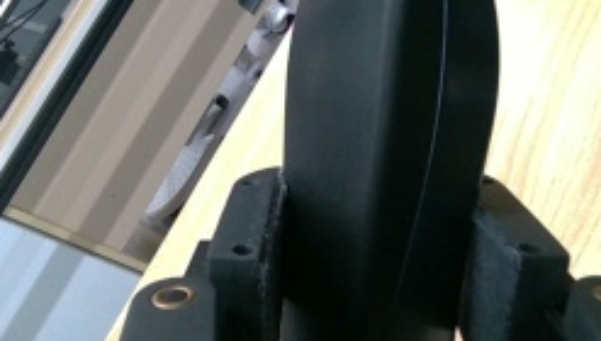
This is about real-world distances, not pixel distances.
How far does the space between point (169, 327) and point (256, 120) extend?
0.463 metres

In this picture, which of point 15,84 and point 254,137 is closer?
point 254,137

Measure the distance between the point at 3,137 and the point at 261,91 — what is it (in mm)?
1001

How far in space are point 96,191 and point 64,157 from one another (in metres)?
0.123

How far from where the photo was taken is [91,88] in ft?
4.575

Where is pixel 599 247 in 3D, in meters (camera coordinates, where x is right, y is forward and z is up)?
(0.121, 0.211, -0.031)

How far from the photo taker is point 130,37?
1.426m

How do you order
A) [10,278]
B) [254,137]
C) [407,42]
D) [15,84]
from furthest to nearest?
[15,84], [10,278], [254,137], [407,42]

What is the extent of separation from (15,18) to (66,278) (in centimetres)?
91.0

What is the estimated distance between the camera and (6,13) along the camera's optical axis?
1.622 metres

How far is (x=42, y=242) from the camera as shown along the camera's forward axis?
1.351 metres

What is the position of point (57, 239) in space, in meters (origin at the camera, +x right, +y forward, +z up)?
(-0.636, 1.382, -0.182)

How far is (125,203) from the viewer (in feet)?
4.890

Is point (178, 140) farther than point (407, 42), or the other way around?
point (178, 140)

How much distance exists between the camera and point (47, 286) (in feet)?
4.508

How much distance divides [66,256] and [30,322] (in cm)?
19.4

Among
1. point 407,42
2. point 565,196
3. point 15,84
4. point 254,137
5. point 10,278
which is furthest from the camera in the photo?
point 15,84

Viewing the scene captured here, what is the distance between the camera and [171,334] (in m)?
0.062

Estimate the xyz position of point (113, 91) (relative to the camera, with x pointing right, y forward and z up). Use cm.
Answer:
(-50.2, 142.6, 21.2)

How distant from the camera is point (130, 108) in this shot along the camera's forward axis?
4.791ft

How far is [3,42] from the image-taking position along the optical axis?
5.843 feet

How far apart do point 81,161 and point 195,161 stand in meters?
0.625

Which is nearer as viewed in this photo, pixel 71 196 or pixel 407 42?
pixel 407 42
